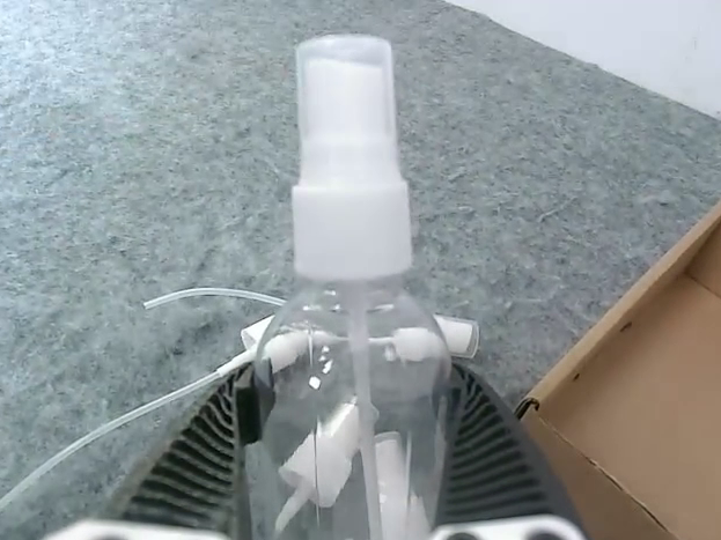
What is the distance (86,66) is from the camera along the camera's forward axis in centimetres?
39.8

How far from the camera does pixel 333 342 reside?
10.0cm

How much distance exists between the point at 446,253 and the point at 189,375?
14.7cm

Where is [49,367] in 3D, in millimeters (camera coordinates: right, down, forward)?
(-141, 44, 241)

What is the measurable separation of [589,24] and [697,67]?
87 millimetres

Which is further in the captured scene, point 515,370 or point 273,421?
point 515,370

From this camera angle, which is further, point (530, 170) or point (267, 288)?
point (530, 170)

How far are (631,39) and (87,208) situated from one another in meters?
0.40

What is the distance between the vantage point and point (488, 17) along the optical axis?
1.532 ft

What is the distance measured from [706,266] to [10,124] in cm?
43.2

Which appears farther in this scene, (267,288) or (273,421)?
(267,288)

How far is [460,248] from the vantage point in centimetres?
29.5

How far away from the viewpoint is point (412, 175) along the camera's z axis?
0.33 meters

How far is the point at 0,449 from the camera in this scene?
217 mm

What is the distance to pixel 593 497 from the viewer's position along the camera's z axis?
17.8 cm

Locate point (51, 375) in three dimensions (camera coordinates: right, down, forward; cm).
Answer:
(-13.9, 4.7, 23.9)

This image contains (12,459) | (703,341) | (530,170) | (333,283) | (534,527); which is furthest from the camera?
(530,170)

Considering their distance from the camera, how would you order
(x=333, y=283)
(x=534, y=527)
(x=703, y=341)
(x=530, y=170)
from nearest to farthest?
(x=534, y=527)
(x=333, y=283)
(x=703, y=341)
(x=530, y=170)

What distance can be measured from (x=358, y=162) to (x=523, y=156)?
11.35 inches

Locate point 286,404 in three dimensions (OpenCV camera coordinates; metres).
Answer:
(-0.015, 0.027, 0.106)

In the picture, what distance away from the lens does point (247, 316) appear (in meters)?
0.26

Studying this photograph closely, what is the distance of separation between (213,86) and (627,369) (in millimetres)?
329

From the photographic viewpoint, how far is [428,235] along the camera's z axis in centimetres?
30.0
